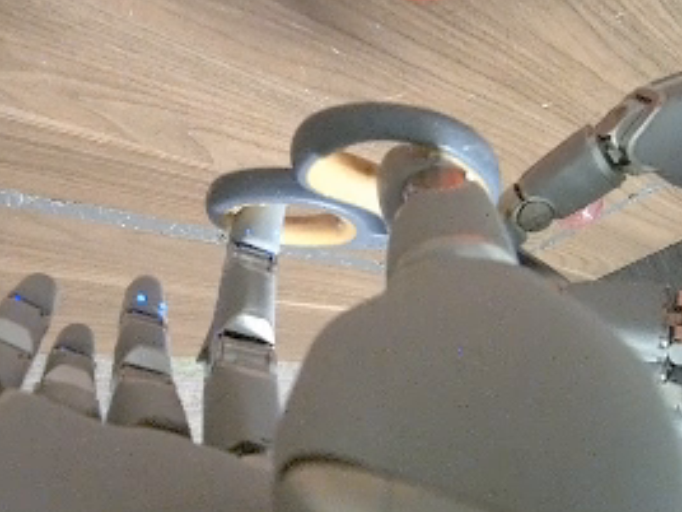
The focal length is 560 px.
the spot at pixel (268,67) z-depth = 32.9cm
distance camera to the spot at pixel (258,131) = 37.4cm
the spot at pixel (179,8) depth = 27.8cm
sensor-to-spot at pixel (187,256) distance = 48.7cm
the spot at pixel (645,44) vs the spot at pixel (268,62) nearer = The spot at pixel (268,62)
